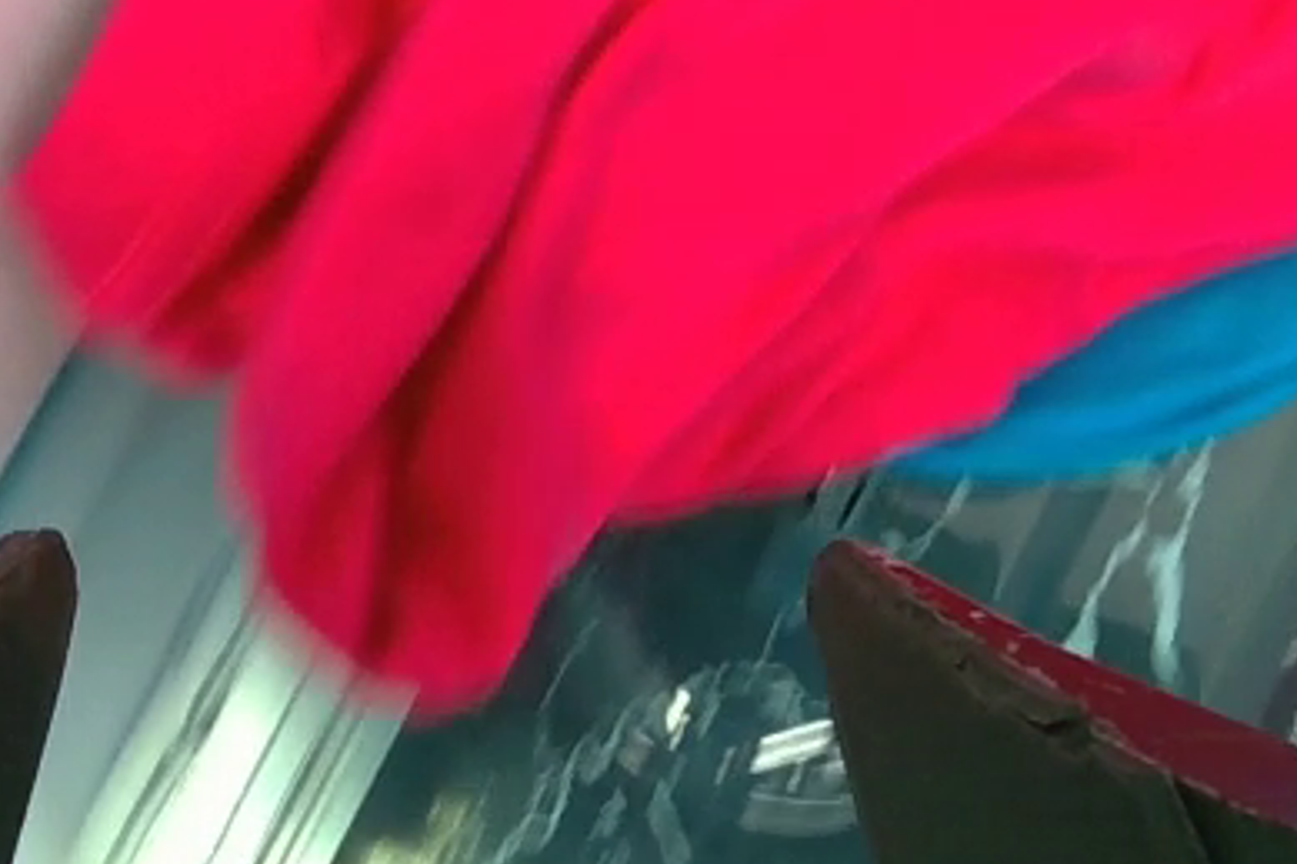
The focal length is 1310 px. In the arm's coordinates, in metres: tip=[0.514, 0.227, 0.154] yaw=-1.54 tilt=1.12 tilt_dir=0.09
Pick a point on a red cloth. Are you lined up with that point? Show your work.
Red cloth: at (641, 125)
Where the gripper would land if lowered straight down: (464, 605)
Error right in the image: about 0.024 m
Error up in the image: about 0.064 m
Image right, in the arm's axes = (cos(yaw), sin(yaw)) = (cos(-1.54), sin(-1.54)) = (0.031, -1.000)
Image up, in the arm's axes = (-sin(yaw), cos(yaw)) = (1.000, 0.031)
Move = error right * image right + error up * image up = 0.024 * (0.031, -1.000) + 0.064 * (1.000, 0.031) = (0.065, -0.022) m
Goal = tip + move = (0.514, 0.227) + (0.065, -0.022) = (0.579, 0.205) m
Distance to move = sqrt(0.065^2 + (-0.022)^2) = 0.069 m
Lined up (within 0.02 m)? 0.069 >= 0.02, so no
